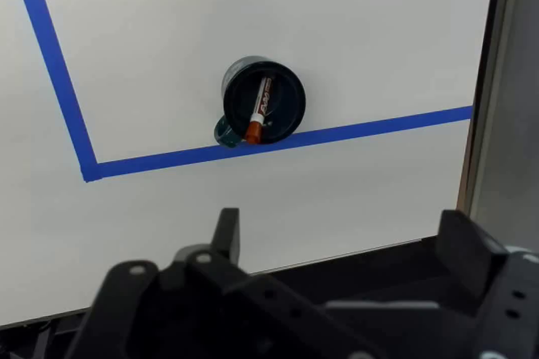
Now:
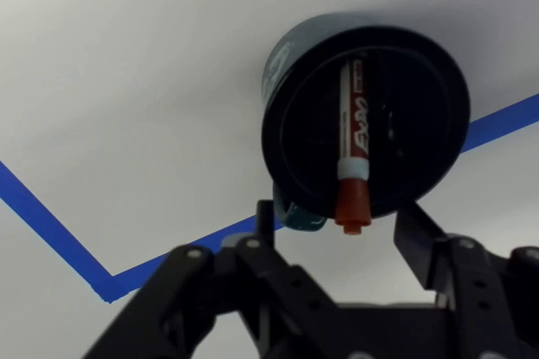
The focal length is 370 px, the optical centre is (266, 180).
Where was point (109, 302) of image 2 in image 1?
[87, 181]
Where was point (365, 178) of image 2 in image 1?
[261, 123]
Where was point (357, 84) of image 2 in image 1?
[266, 87]
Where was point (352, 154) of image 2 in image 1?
[258, 112]
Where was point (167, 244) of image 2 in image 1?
[142, 151]
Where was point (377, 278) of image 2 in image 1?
[253, 211]
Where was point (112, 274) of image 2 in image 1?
[98, 161]
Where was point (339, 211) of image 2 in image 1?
[247, 133]
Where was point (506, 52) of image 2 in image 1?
[334, 101]
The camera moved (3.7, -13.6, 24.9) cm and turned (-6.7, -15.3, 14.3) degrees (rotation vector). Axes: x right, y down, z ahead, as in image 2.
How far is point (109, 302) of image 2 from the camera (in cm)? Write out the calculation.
In image 1: (87, 181)
Lens distortion: small
Without the rotation = (87, 181) rotated by (6.7, 15.3, -14.3) degrees = (196, 168)
Parallax in y = 168 - 302 = -134 px
Pixels from centre = 168 - 180 = -12 px
Depth = (focal length * move down - pixels from centre * move ahead) / parallax = (370 * (-13.6) - (-12) * 24.9) / (-134) = (-5032 - (-298.8)) / (-134) = -4733.2 / (-134) = 35.3 cm
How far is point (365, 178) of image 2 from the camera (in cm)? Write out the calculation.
In image 1: (261, 123)
Lens distortion: small
Without the rotation = (261, 123) rotated by (6.7, 15.3, -14.3) degrees = (341, 66)
Parallax in y = 66 - 178 = -112 px
Pixels from centre = 66 - 180 = -114 px
Depth = (focal length * move down - pixels from centre * move ahead) / parallax = (370 * (-13.6) - (-114) * 24.9) / (-112) = (-5032 - (-2838.6)) / (-112) = -2193.4 / (-112) = 19.6 cm
